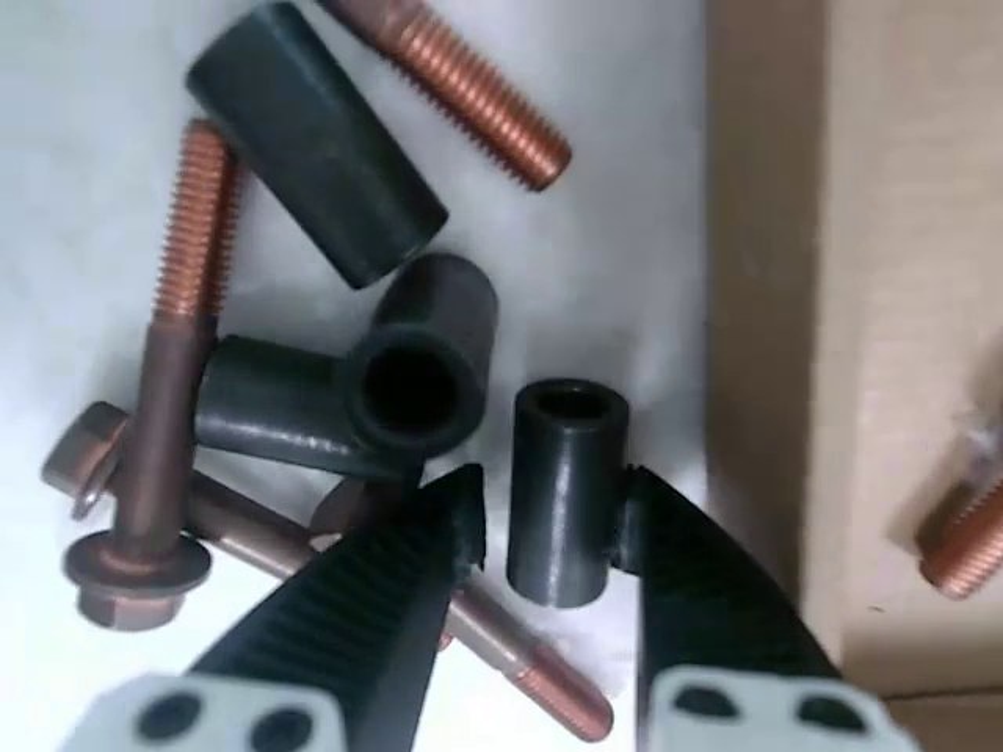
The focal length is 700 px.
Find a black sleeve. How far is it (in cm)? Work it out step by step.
Position in the image: (569, 469)
Edges: (560, 606), (573, 380)
Size in pixels = √((573 − 560)² + (606 − 380)²) = 226 px
Physical size ≈ 3.6 cm
Distance from the camera = focal length × physical size / size in pixels = 700 × 3.6 / 226 = 11.2 cm
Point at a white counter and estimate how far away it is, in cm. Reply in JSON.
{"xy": [94, 63], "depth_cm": 9.5}
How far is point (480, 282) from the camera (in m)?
0.103
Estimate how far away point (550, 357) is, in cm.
11.4
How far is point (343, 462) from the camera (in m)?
0.101
